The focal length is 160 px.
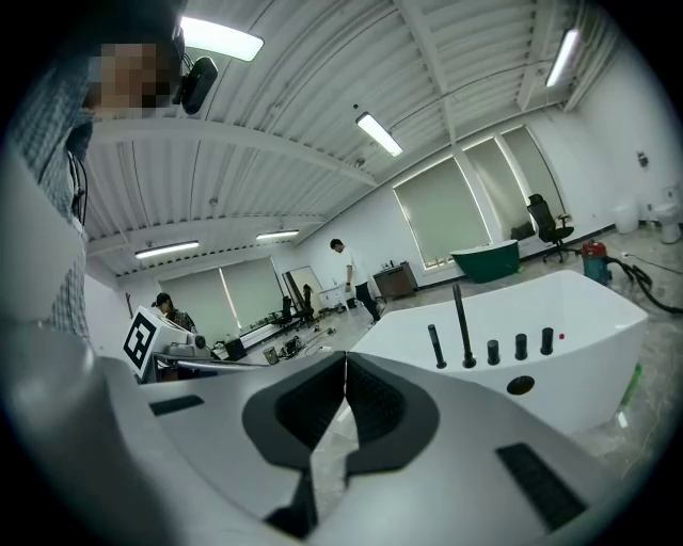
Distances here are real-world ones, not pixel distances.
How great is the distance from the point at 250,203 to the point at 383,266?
3.468m

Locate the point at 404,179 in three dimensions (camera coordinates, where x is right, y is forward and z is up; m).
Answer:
(1.459, 3.477, 2.160)

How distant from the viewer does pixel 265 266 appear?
5.127 meters

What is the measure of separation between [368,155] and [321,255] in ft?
11.481

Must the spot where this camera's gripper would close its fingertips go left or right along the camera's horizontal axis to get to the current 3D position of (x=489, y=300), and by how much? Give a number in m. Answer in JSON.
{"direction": "right", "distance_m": 1.023}

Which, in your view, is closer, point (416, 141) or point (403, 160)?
point (416, 141)

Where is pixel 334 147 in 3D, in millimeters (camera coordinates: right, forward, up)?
(-165, 2188, 1916)

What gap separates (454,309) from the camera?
3.398 ft

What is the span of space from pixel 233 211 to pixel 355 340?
3319 mm

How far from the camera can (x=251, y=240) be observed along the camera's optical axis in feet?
14.362

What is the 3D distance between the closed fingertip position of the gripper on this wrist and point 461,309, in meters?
0.558

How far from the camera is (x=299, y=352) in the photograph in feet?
8.959

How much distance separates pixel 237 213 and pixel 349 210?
114.07 inches

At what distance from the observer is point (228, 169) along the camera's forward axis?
1.697 metres

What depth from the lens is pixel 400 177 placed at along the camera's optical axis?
3503 millimetres

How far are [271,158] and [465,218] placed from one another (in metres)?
3.852

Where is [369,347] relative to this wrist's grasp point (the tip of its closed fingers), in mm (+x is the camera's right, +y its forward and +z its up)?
(170, 879, -466)

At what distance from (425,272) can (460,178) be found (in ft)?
7.576

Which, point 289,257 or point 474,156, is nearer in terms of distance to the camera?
point 474,156

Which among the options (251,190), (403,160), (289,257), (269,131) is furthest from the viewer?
(289,257)

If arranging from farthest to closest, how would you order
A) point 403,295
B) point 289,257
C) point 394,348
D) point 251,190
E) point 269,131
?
1. point 289,257
2. point 403,295
3. point 251,190
4. point 269,131
5. point 394,348

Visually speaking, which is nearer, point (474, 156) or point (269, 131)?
point (269, 131)

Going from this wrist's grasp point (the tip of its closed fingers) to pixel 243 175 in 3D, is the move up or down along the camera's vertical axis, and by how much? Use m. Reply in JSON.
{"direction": "up", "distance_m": 1.424}

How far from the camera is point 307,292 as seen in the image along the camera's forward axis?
443.8 cm

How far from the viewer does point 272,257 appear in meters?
5.287

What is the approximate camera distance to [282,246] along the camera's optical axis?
6163 millimetres

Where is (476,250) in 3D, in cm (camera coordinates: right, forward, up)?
(248.6, 252.3, 34.6)
